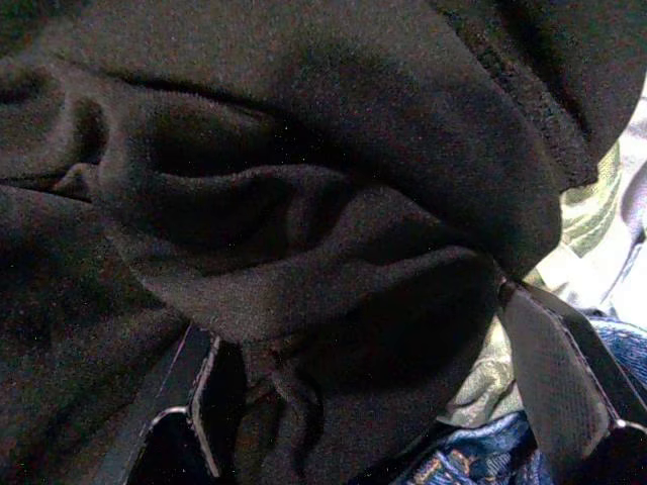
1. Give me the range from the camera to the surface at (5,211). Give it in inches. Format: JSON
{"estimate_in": 3.1}
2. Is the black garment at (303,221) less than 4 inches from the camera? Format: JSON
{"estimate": true}
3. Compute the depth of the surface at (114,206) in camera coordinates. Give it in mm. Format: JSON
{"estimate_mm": 67}
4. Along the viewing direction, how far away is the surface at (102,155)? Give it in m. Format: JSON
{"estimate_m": 0.073}
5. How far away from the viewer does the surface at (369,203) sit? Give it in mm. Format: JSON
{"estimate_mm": 80}
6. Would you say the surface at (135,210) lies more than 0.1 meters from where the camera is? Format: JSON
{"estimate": false}
